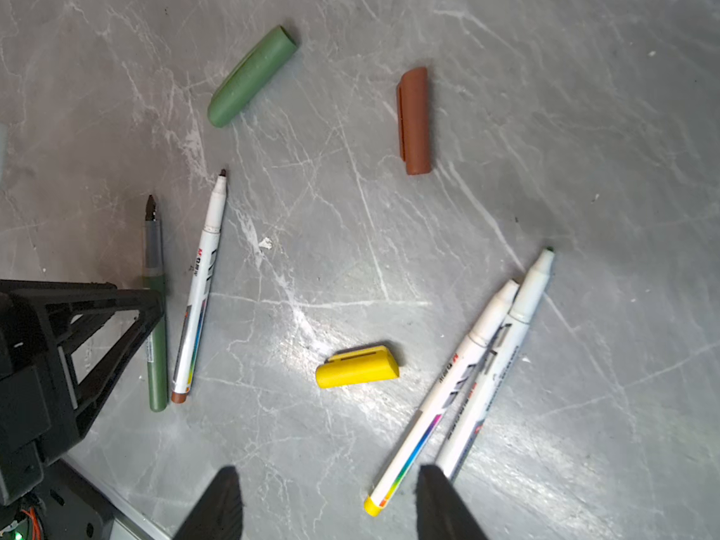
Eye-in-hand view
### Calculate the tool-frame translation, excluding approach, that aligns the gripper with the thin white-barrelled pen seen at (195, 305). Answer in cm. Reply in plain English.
To line the gripper up with the thin white-barrelled pen seen at (195, 305) in its own frame, it should move 7.3 cm to the left and 4.9 cm down.

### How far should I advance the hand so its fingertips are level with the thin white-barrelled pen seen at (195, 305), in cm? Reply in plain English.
Counting only the direction the gripper points, the thin white-barrelled pen seen at (195, 305) is ahead of the jaw tips by 13.9 cm.

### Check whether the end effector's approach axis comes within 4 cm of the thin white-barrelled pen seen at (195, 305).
no

